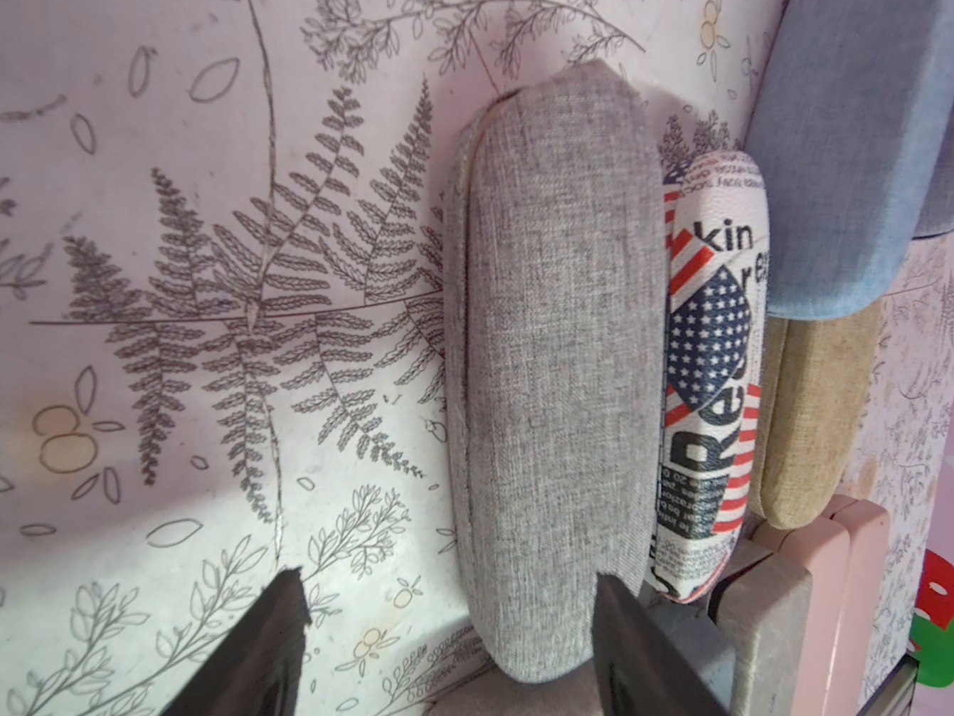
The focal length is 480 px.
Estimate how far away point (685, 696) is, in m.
0.065
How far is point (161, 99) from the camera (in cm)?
9.5
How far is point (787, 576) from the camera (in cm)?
23.0
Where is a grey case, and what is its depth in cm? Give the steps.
Pixel: (556, 359)
Endpoints: (555, 75), (555, 678)
Span in the image = 678 − 75 = 603 px
True span ≈ 15.8 cm
Depth = focal length × true span / span in the image = 480 × 15.8 / 603 = 12.6 cm
